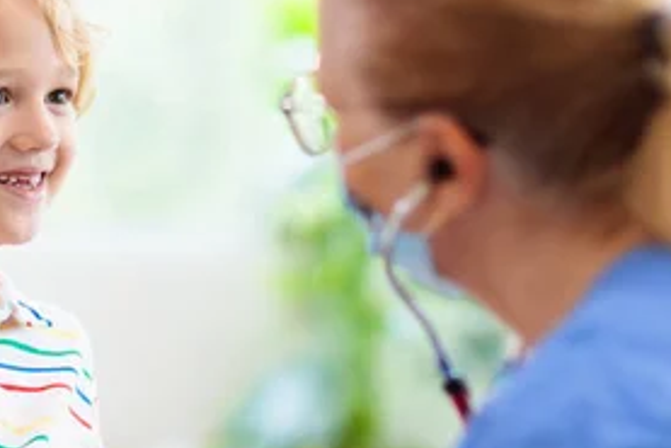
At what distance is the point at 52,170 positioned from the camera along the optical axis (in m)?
1.60

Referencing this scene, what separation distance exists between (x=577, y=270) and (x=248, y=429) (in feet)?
7.30

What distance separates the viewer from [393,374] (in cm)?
372

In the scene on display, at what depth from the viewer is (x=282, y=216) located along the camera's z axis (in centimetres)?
349

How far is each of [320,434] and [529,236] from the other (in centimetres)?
216

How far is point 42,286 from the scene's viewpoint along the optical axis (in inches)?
146

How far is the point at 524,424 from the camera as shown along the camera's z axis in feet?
3.74

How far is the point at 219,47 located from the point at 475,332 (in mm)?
877

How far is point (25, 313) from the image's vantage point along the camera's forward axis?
164cm

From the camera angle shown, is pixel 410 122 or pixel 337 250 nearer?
pixel 410 122

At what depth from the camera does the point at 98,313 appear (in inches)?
147

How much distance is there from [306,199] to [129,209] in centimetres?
52

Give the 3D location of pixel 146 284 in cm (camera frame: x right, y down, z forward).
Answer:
(-39, 12, 375)

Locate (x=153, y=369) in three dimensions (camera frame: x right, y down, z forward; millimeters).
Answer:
(-375, 300, 3749)

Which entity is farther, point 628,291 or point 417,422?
point 417,422

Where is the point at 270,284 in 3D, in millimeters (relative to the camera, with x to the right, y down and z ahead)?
(-129, 120, 3608)

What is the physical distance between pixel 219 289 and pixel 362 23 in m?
2.54

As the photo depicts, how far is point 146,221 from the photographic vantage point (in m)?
3.86

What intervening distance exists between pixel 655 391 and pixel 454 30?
0.27m

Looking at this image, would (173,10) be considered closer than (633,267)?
No

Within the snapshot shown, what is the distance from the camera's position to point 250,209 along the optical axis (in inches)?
151
